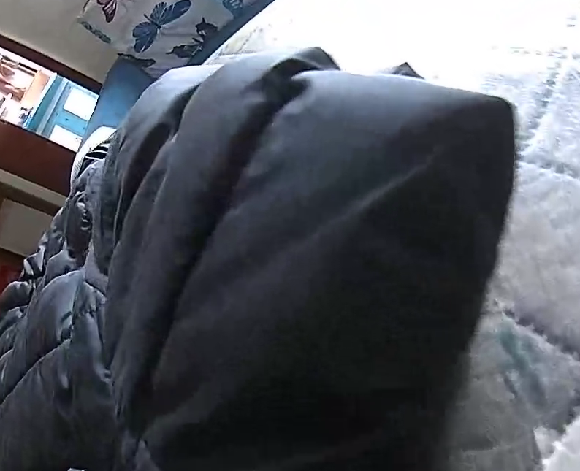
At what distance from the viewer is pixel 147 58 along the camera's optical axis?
5.061 ft

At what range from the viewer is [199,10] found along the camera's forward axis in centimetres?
140.8

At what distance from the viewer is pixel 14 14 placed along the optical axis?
1.456 meters

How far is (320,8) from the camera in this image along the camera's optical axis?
292mm

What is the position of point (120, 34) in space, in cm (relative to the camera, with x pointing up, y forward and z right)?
(76.1, 144.4, -59.5)

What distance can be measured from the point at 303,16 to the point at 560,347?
28.5 cm

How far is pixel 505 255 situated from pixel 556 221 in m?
0.019

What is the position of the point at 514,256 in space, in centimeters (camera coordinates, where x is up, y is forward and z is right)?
(-0.4, 11.9, 6.5)

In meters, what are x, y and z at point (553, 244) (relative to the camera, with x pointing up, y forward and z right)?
(0.001, 0.112, 0.074)

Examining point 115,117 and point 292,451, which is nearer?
point 292,451

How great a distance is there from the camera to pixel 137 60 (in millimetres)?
1551

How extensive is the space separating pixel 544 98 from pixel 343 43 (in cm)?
13.9

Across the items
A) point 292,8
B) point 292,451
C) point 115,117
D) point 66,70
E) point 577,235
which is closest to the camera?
point 292,451

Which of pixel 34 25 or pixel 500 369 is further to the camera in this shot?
pixel 34 25

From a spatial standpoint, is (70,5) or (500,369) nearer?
(500,369)

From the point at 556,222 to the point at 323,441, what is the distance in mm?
91

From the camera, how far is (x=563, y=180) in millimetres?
118

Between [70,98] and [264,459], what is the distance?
10.652ft

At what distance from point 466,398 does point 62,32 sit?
2005 millimetres

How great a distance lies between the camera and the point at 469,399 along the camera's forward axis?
11.0cm

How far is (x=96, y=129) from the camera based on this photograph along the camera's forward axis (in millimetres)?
1372

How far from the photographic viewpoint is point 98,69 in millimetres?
1766

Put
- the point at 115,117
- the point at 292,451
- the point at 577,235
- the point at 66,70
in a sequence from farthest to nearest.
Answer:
1. the point at 66,70
2. the point at 115,117
3. the point at 577,235
4. the point at 292,451
